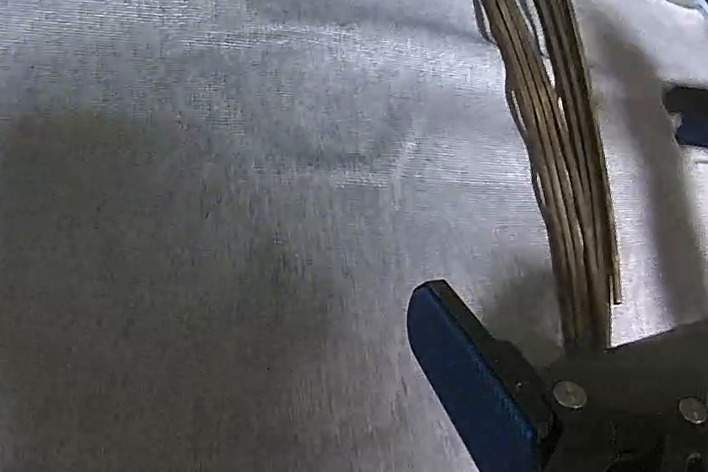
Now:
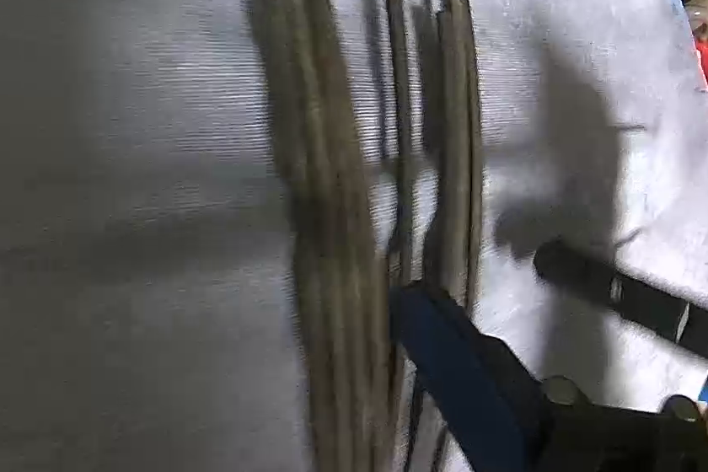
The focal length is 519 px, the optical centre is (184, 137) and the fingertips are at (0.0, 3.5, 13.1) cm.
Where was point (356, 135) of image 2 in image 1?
[524, 24]
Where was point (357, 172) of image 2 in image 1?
[530, 40]
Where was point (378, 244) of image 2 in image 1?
[550, 81]
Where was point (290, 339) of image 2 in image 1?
[513, 125]
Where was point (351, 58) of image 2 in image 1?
out of view
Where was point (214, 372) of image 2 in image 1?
[469, 138]
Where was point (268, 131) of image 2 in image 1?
[481, 18]
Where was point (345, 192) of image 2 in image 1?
[526, 49]
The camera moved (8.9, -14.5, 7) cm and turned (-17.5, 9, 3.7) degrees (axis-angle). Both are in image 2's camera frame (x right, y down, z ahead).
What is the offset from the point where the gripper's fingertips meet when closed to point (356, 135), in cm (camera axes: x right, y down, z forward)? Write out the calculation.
In image 1: (524, 24)
Lens distortion: too large to triangulate
Depth by eye ≈ 16.6 cm
Right of the camera ≈ 5.7 cm
Down from the camera ≈ -0.1 cm
Offset = (right, down, depth) − fingertips = (5.7, -0.1, 16.6) − (0.0, 3.5, 13.1) = (5.7, -3.6, 3.5) cm
If I closed now, would that point be between the fingertips? no
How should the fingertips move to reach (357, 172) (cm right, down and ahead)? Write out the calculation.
In image 1: (530, 40)
Lens distortion: too large to triangulate
Depth by eye ≈ 16.3 cm
Right of the camera ≈ 5.7 cm
Down from the camera ≈ 1.1 cm
Offset = (right, down, depth) − fingertips = (5.7, 1.1, 16.3) − (0.0, 3.5, 13.1) = (5.7, -2.4, 3.2) cm
If I closed now, would that point be between the fingertips? no
